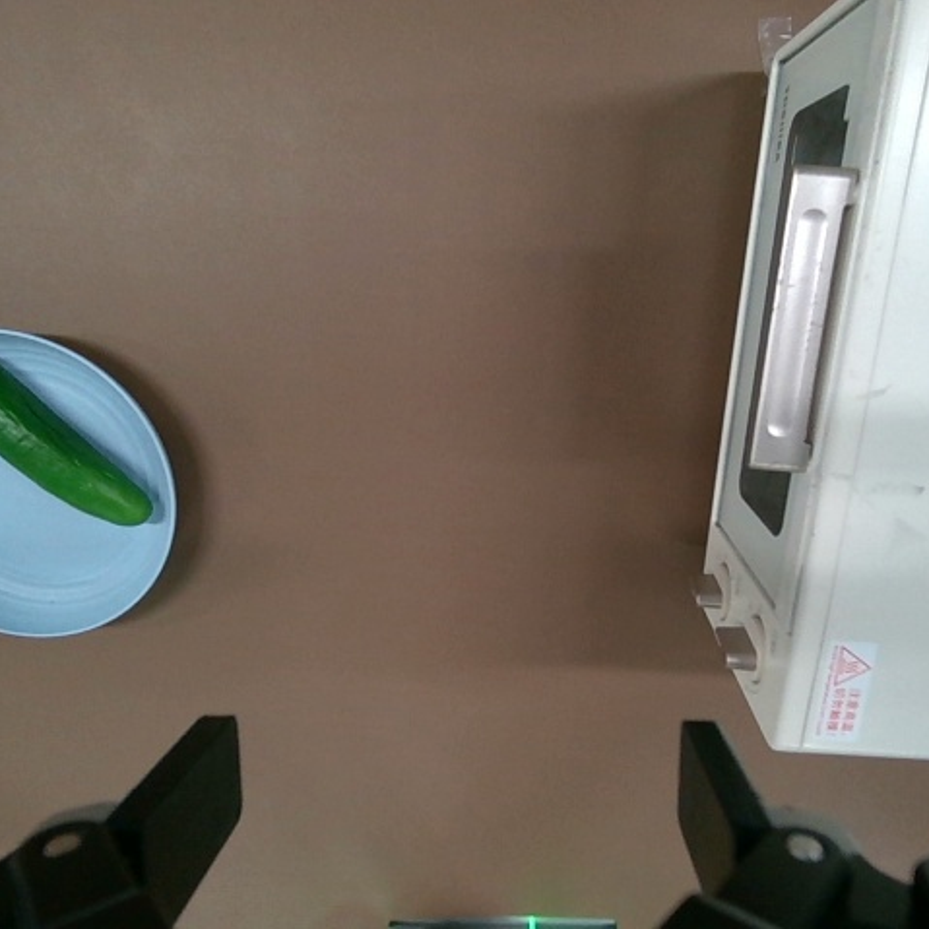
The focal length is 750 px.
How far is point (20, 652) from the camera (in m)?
0.58
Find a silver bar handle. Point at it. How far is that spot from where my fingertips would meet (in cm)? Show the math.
Where the fingertips would meet: pixel (473, 721), depth ≈ 15.5 cm
Silver bar handle: pixel (819, 191), depth ≈ 31.3 cm
Ahead = object depth - fingertip depth = 31.3 - 15.5 = 15.8 cm
Right of the fingertips ≈ 13.5 cm
Down from the fingertips ≈ -16.9 cm
Straight-line distance = √(ahead² + right² + down²) = √(15.8² + 13.5² + (-16.9)²) = 26.8 cm
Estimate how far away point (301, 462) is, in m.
0.54
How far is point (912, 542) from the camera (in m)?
0.34
